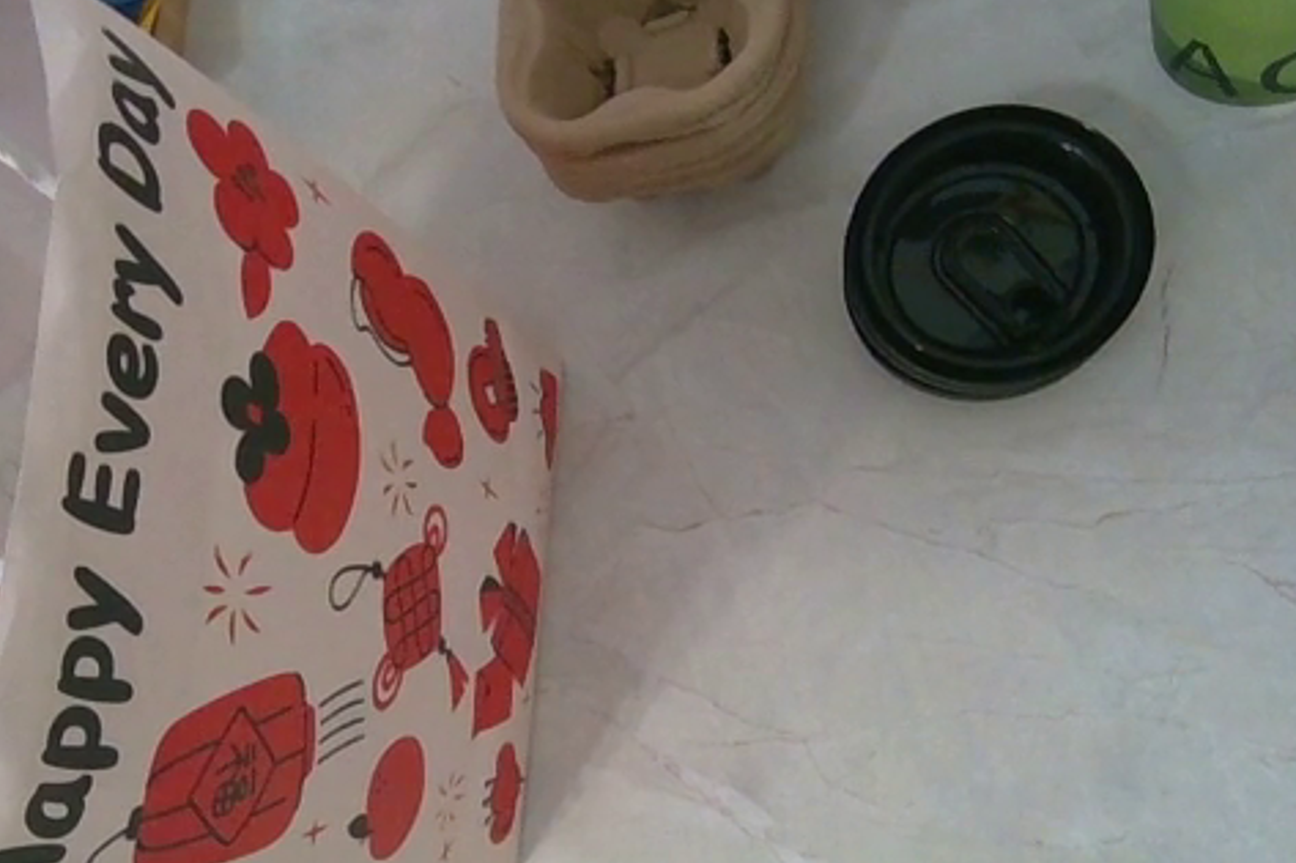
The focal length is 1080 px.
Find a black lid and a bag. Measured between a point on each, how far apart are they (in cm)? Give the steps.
Black lid: pixel (998, 247), depth ≈ 35.4 cm
Bag: pixel (269, 467), depth ≈ 25.5 cm
Difference across the image ≈ 23.3 cm
Depth difference = 35.4 - 25.5 = 9.9 cm
Distance = √(difference across the image² + depth difference²) = √(23.3² + 9.9²) = 25.3 cm
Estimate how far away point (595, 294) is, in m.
0.45
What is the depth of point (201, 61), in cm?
60.2
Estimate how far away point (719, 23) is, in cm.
40.5
